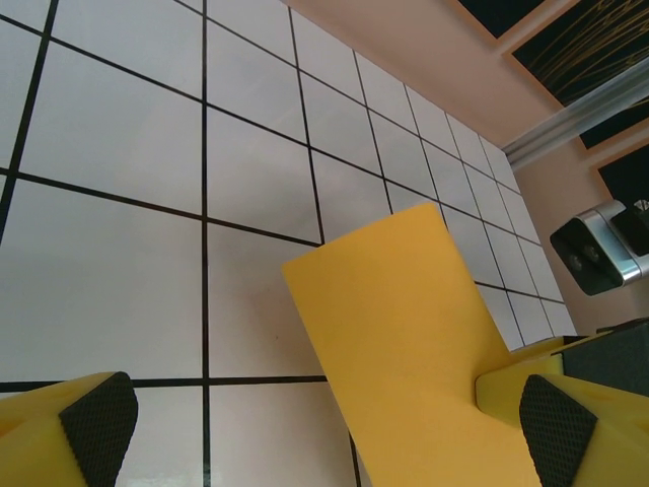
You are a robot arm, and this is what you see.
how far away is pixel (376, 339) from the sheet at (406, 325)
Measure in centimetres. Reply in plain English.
About 1.6 cm.
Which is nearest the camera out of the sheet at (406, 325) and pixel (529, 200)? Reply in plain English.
The sheet at (406, 325) is closer.
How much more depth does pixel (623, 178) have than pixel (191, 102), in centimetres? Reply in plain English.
Pixel (623, 178) is farther by 37.8 cm.
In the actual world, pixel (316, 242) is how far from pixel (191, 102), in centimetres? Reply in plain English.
Somewhere around 13.9 cm.
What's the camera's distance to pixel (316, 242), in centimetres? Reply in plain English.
31.5 cm, roughly.
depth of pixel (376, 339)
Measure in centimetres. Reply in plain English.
I'd estimate 19.0 cm.
